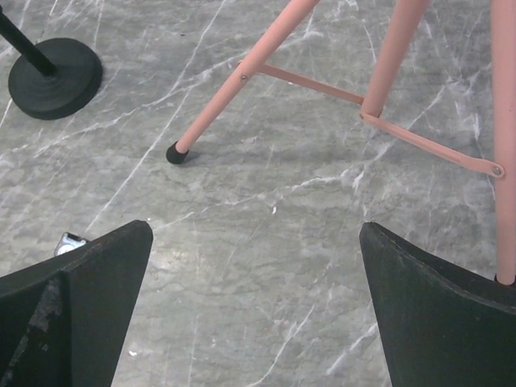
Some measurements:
Relative to the gripper, the round-based stand near (50,97) is on the left.
The separation between the fingertips and the black tripod measures 15.8 in.
Looking down the gripper's axis, the fingertips are behind the round-based stand near (50,97) by 10.4 in.
